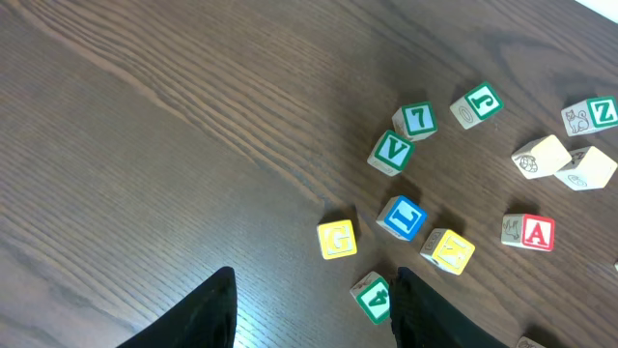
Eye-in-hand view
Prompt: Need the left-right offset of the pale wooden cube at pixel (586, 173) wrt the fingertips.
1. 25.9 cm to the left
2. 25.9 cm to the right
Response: 2.

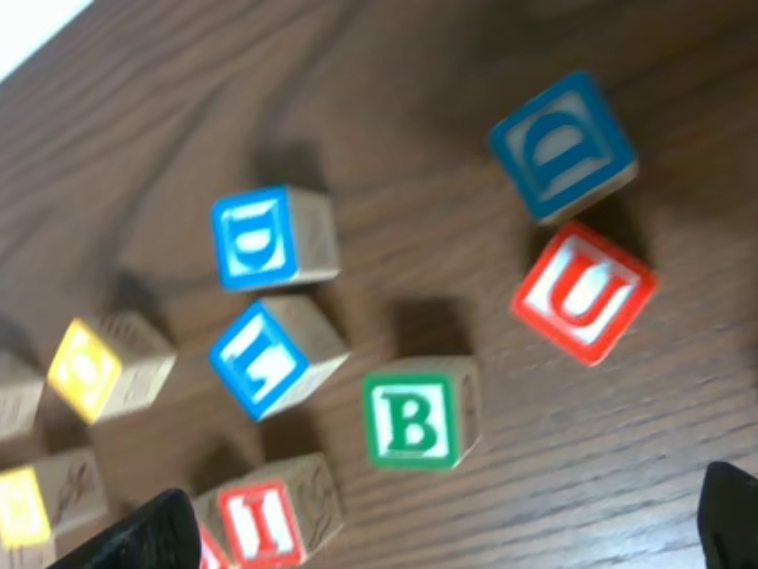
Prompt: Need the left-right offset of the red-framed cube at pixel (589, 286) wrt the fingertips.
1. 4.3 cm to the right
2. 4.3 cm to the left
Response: 1.

